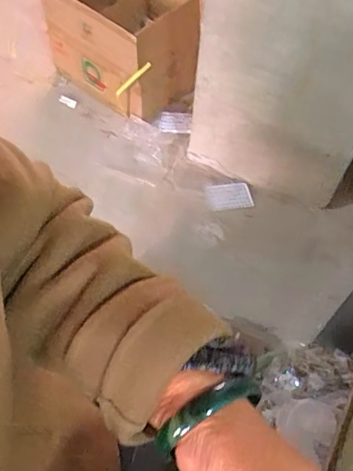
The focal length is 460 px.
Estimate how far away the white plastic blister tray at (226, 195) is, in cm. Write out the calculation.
Endpoints: (206, 199), (251, 194)
Real size: about 13.4 cm
Apparent size = sqrt((251 - 206)^2 + (199 - 194)^2) = 45 px
Distance from the camera = focal length * real size / apparent size = 460 * 13.4 / 45 = 137.0 cm
